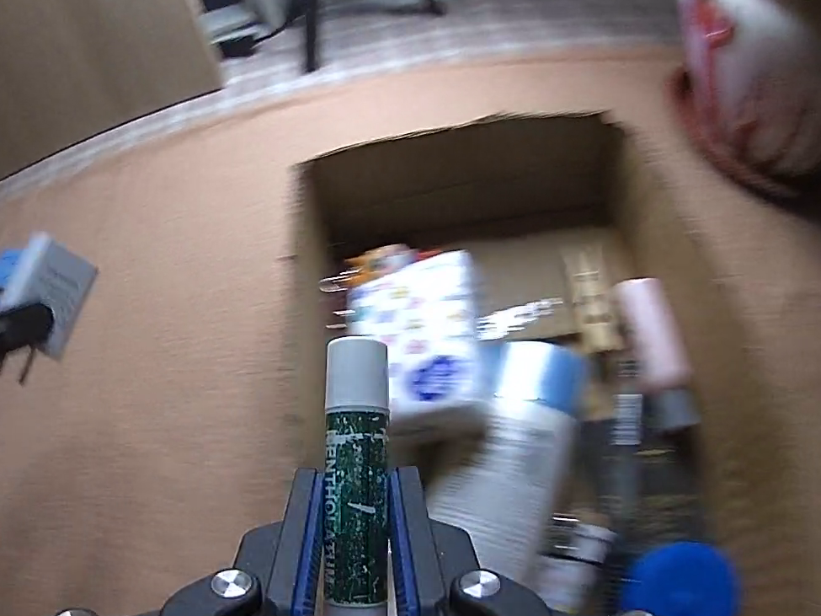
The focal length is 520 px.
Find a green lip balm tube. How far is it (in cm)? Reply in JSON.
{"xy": [354, 483], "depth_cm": 11.5}
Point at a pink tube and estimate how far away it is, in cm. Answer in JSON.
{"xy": [655, 330], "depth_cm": 20.3}
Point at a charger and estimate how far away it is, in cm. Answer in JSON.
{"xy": [53, 289], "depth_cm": 20.4}
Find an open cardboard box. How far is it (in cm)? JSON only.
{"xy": [306, 237], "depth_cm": 23.1}
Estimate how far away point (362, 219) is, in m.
0.28
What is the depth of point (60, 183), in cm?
41.1
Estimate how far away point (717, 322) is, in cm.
17.4
